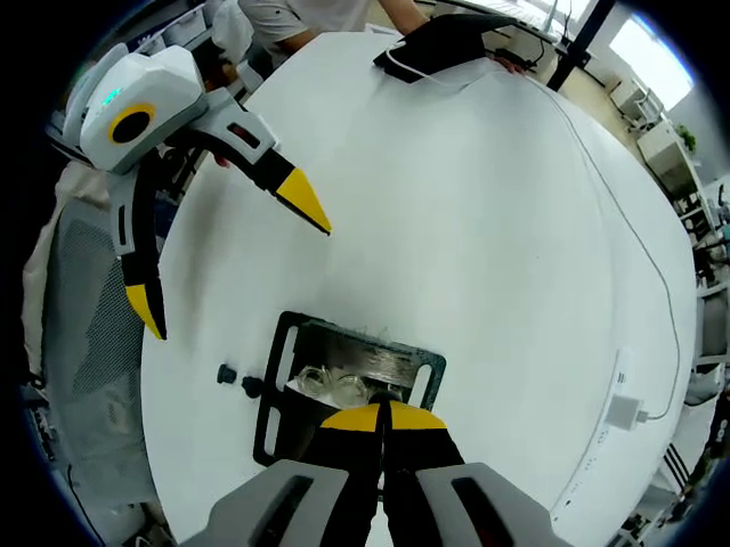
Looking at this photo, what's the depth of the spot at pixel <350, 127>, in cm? about 21.5 cm
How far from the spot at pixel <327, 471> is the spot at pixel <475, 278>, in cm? about 18.2 cm
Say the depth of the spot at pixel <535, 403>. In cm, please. about 18.0 cm
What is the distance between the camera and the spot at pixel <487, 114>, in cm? about 22.4 cm
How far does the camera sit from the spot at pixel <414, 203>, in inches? about 8.0 in
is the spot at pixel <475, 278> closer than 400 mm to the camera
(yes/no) yes
